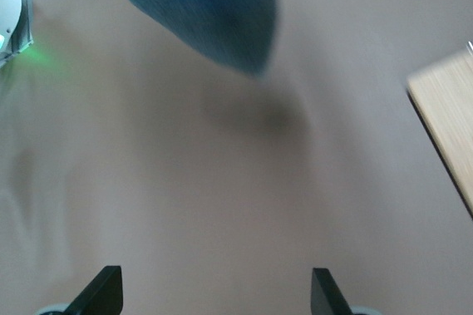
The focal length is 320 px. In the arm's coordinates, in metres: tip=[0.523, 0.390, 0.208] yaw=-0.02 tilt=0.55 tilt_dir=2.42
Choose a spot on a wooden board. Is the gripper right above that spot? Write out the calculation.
Wooden board: at (458, 93)
Where the gripper would land: (311, 249)
Offset right in the picture ≈ 0.154 m
Offset up in the picture ≈ 0.146 m
Picture right, in the arm's axes = (cos(yaw), sin(yaw)) = (cos(-0.02), sin(-0.02)) = (1.000, -0.020)
Picture up, in the arm's axes = (-sin(yaw), cos(yaw)) = (0.020, 1.000)
Move = offset right * picture right + offset up * picture up = 0.154 * (1.000, -0.020) + 0.146 * (0.020, 1.000) = (0.157, 0.143) m
Goal = tip + move = (0.523, 0.390) + (0.157, 0.143) = (0.680, 0.533) m
Length of the move = sqrt(0.157^2 + 0.143^2) = 0.212 m
Lined up (within 0.02 m)? 0.212 >= 0.02, so no
